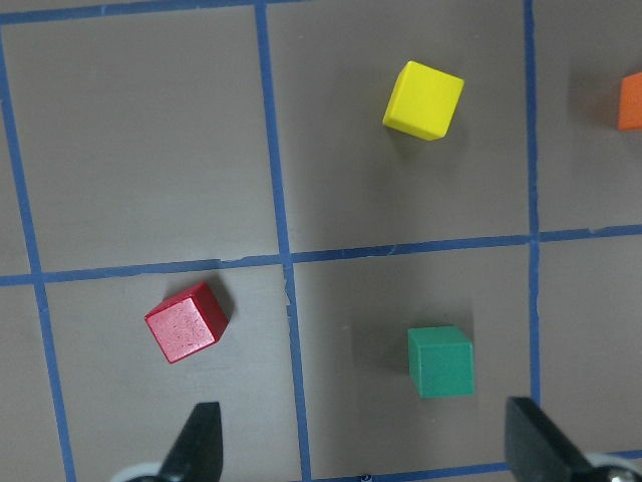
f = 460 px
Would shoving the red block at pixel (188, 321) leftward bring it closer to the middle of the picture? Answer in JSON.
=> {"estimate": "no"}
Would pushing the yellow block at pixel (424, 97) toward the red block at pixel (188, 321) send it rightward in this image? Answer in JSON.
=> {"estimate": "no"}
